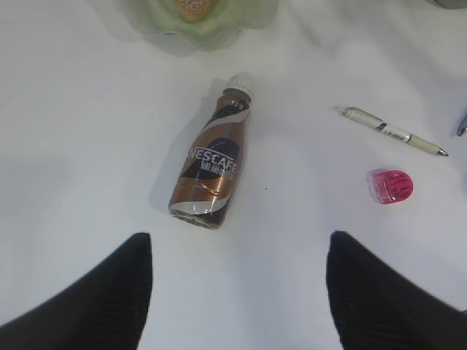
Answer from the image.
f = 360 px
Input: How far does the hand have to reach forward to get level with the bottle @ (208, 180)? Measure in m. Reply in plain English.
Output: Moving straight along its axis, the tool tip reaches the level of the bottle @ (208, 180) after 0.214m.
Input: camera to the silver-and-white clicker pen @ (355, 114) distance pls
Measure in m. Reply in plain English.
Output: The silver-and-white clicker pen lies at roughly 0.437m from the camera.
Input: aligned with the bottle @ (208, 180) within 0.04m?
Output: no
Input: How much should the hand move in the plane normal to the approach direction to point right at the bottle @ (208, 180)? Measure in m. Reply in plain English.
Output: In the gripper's own frame, pointing the fingers straight at the bottle @ (208, 180) calls for a shift of 0.029m to the left and 0.067m down.
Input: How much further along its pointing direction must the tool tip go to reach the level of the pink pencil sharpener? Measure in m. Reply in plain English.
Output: Depth-wise, along the approach, the pink pencil sharpener lies in front of the fingers by 0.281m.
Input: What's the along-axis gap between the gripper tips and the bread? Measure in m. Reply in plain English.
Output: Only counting the approach direction, the bread is forward of the fingertip plane by 0.340m.
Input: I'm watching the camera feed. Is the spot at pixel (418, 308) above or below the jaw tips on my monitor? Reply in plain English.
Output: In the image, the spot at pixel (418, 308) is below the jaw tips.
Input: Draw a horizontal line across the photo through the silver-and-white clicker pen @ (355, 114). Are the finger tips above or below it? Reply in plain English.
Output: In the photo, the finger tips are below the silver-and-white clicker pen @ (355, 114).
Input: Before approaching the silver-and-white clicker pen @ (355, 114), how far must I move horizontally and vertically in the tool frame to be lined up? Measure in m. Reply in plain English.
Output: The sideways and vertical offset from the gripper's axis to the silver-and-white clicker pen @ (355, 114) is 0.143m to the right and 0.030m down.
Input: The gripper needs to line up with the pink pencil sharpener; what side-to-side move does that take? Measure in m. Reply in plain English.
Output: Compared with the fingertips, the pink pencil sharpener sits off to the side by 0.179m to the right.
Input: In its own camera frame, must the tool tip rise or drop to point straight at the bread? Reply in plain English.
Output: Judging by the wrist camera, the tool tip reaches alignment with the bread by moving up.
